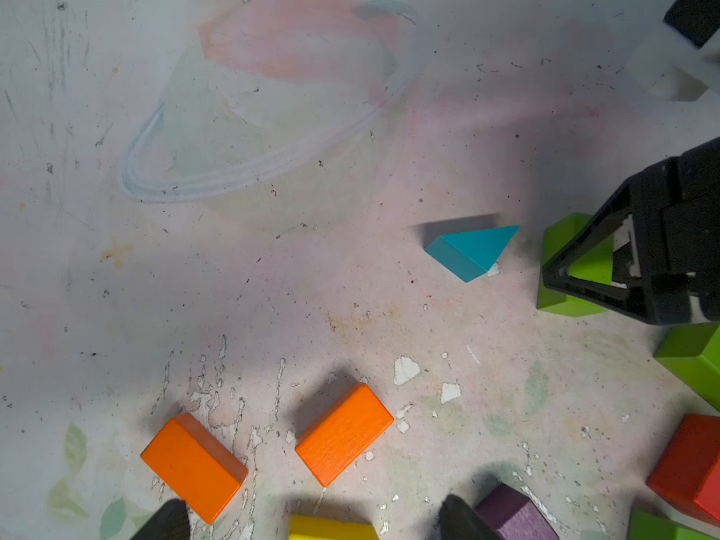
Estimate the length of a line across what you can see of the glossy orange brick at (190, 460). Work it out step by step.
True size ≈ 5.8 cm
Opposite edges: (160, 431), (230, 499)
Apparent size = √((230 - 160)² + (499 - 431)²) = 98 px
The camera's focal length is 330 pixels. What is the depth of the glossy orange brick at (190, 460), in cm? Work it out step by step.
Distance = focal length × true size / apparent size = 330 × 5.8 / 98 = 19.5 cm
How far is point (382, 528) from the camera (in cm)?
22.5
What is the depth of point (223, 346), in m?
0.239
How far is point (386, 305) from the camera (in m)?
0.244
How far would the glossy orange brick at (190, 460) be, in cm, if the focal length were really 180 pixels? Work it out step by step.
Distance = focal length × true size / apparent size = 180 × 5.8 / 98 = 10.7 cm
